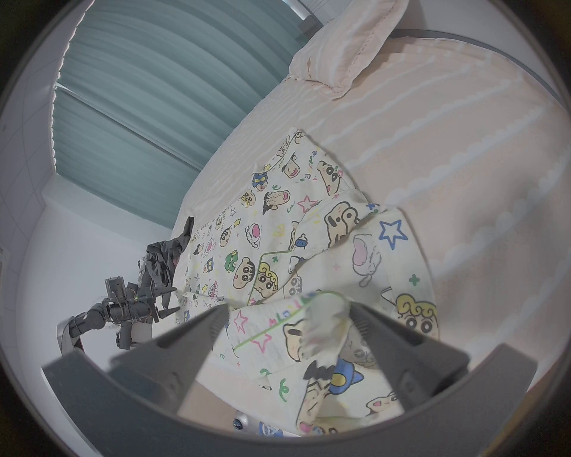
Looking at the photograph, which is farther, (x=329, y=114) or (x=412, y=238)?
(x=329, y=114)

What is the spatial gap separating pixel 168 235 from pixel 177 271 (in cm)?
238.7

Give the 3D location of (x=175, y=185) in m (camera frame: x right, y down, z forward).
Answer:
(-1.429, -0.561, 1.706)

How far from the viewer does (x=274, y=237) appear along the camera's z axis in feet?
0.750

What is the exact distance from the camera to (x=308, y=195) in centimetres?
20.7

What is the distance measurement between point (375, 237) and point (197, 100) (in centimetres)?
168.6

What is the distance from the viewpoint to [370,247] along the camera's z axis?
0.126 meters

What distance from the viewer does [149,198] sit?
177.9 cm

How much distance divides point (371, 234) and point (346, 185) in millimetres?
66

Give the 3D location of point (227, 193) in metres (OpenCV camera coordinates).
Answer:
(-0.188, -0.114, 0.474)

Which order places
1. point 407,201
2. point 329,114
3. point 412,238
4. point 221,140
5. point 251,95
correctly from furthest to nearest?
point 221,140, point 251,95, point 329,114, point 407,201, point 412,238

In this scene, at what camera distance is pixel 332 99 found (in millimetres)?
280

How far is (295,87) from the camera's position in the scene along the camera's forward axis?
19.10 inches

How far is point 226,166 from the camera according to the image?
0.642m

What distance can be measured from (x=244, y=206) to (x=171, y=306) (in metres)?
0.594

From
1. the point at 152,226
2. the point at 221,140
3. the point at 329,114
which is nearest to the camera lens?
the point at 329,114

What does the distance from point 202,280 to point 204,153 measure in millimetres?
1585

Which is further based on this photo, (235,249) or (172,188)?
(172,188)

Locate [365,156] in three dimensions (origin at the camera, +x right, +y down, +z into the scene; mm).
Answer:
(106, -95, 179)

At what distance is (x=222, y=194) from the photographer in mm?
500

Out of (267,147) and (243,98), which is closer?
(267,147)

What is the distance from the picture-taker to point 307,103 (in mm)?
349

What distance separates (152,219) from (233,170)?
2.648 m
